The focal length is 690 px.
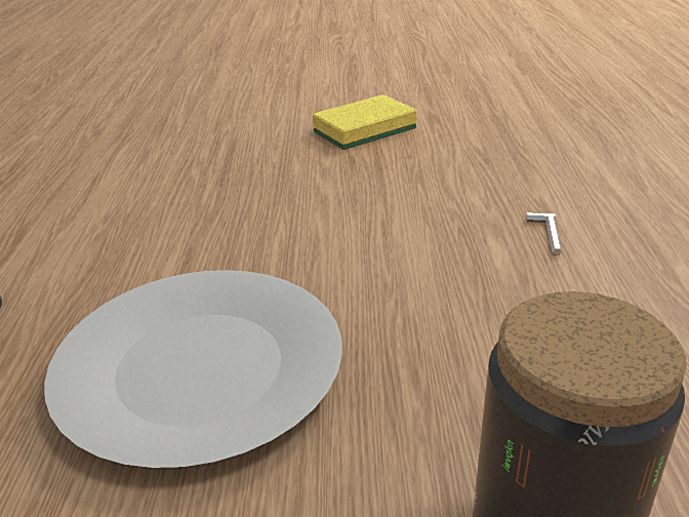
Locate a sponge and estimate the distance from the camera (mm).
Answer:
(364, 121), 846 mm

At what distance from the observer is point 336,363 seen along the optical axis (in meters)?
0.489

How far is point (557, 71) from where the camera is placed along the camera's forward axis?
3.449 ft

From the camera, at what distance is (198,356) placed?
520 mm

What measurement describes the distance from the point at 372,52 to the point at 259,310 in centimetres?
73.4

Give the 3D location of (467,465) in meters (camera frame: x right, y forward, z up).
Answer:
(0.076, 0.432, -0.128)

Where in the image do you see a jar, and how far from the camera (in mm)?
[578, 409], 273 mm

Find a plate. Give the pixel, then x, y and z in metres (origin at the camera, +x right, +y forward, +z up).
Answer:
[193,368], at (-0.112, 0.508, -0.082)

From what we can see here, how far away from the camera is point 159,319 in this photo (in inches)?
21.88

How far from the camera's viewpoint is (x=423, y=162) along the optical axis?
0.801 meters

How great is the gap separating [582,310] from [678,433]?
19.2 centimetres

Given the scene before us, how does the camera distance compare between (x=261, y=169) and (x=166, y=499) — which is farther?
(x=261, y=169)

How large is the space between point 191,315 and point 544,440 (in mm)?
347

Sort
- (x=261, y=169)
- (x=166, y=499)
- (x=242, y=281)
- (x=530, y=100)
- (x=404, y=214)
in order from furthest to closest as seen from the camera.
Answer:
(x=530, y=100)
(x=261, y=169)
(x=404, y=214)
(x=242, y=281)
(x=166, y=499)

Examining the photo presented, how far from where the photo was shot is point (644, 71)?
3.396 feet

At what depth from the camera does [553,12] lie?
133.9 centimetres

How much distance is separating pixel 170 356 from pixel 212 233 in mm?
190

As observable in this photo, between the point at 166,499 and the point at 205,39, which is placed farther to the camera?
the point at 205,39

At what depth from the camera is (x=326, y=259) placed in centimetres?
63.6

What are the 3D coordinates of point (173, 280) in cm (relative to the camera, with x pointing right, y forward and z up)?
(-14.6, 58.5, -1.9)
